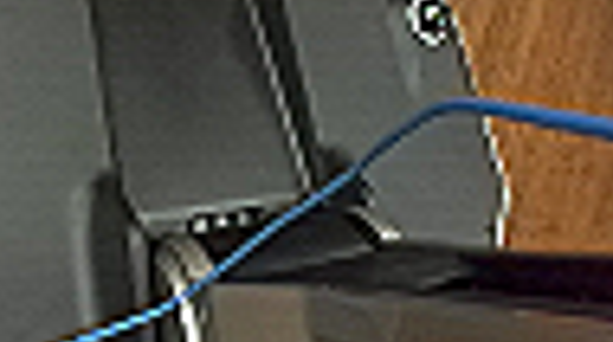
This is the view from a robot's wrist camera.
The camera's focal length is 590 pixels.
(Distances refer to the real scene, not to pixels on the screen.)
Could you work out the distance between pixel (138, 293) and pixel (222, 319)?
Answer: roughly 7.4 centimetres
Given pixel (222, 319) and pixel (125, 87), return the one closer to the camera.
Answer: pixel (222, 319)
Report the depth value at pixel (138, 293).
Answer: roughly 37.8 centimetres
